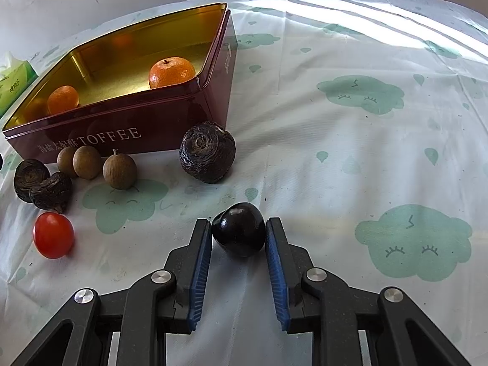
> what move in the camera's directions, left/right, up/down and forward/back, gets the dark round fruit at (238, 230) to where the cherry tomato at (53, 234) is?
116 mm left, 16 mm down, 19 mm forward
> Given a maximum jaw aperture of 10 mm, is the dark round fruit at (238, 230) too wide to be grasped between the jaws?
yes
